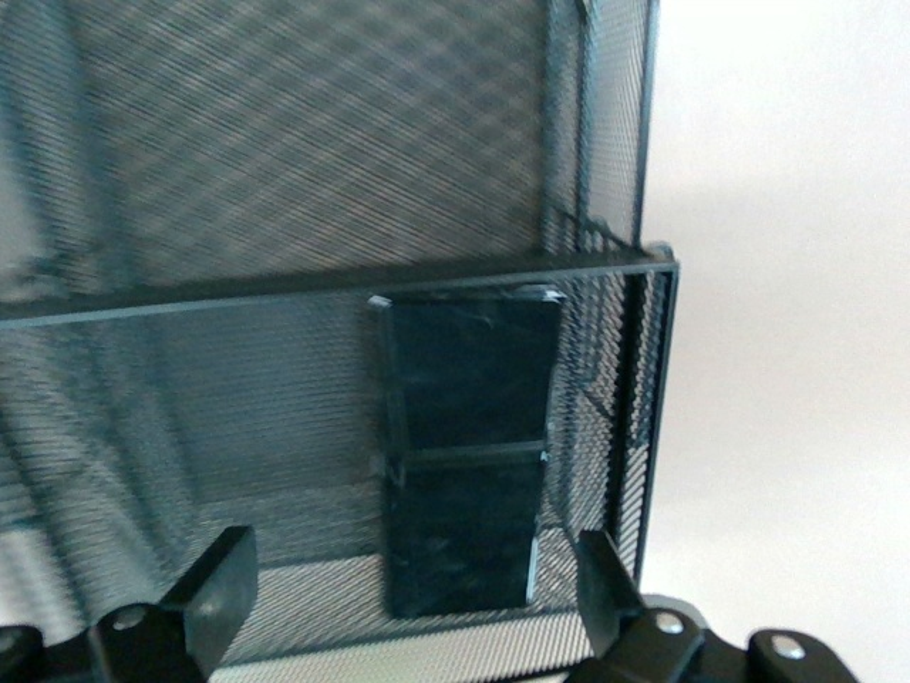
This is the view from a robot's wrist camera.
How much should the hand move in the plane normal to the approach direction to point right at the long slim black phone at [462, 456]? The move is 1.3 cm to the right and 0.8 cm up.
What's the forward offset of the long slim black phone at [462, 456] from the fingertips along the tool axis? 6.0 cm in the pointing direction.
